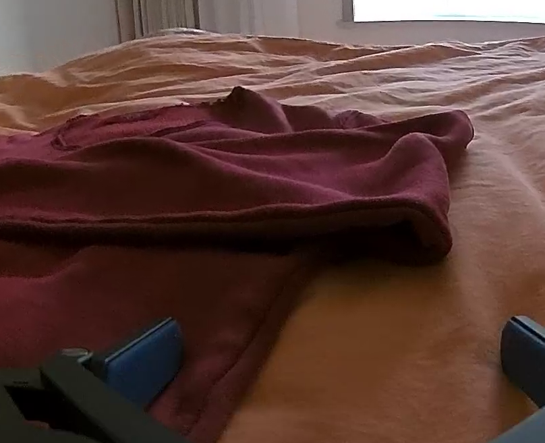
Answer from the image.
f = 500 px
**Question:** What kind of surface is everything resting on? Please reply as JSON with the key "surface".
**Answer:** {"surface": "wrinkled orange-brown fabric"}

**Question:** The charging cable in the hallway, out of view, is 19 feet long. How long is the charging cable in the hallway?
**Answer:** The charging cable in the hallway is 19 feet long.

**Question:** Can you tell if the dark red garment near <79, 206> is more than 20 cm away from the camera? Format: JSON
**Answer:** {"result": true}

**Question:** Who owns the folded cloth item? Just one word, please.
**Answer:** Unknown

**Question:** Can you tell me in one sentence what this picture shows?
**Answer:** A dark red piece of clothing or cloth lies partly folded on a wrinkled orange-brown fabric surface, with gripper fingers showing at the lower edges.

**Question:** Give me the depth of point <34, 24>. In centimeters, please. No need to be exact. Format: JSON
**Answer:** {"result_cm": 223}

